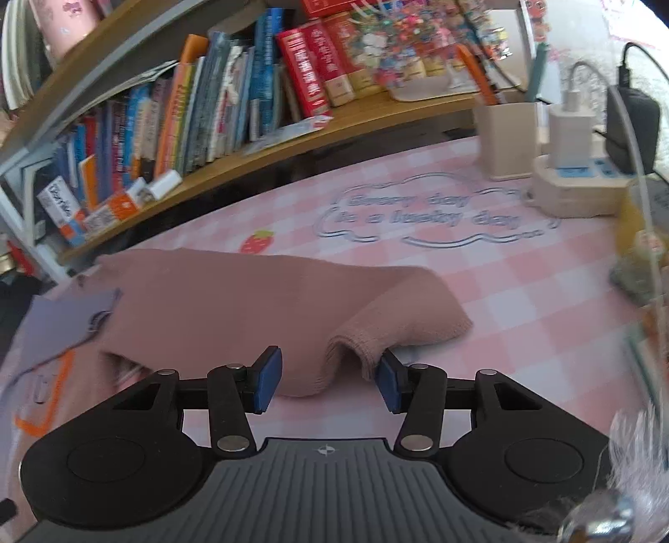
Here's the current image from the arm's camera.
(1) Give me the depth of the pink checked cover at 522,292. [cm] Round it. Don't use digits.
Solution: Sixteen centimetres
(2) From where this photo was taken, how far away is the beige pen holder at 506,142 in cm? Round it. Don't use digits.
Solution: Twenty-two centimetres
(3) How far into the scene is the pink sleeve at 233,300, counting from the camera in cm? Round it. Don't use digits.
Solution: Twenty-four centimetres
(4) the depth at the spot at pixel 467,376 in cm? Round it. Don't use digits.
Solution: Fourteen centimetres
